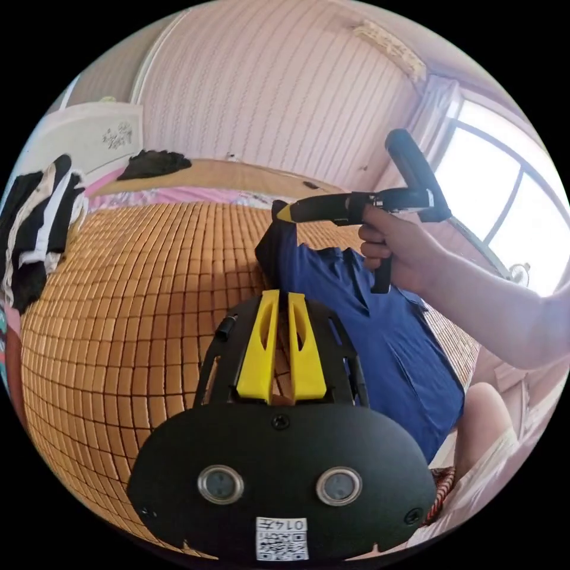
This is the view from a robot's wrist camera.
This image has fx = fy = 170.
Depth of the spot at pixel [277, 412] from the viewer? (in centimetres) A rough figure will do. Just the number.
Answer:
5
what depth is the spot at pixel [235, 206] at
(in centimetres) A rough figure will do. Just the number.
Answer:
53
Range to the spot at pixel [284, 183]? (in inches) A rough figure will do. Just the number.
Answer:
40
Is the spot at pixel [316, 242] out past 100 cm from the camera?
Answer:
no
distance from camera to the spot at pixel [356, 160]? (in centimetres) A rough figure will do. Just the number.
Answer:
149
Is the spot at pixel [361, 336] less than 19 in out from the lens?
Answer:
yes
